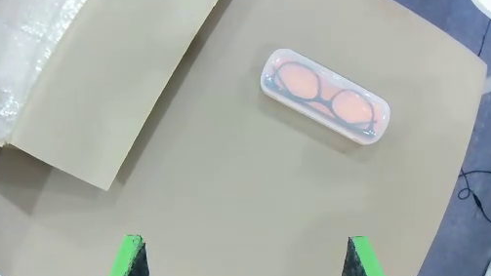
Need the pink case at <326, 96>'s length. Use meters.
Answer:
0.17
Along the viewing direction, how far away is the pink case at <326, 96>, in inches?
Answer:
17
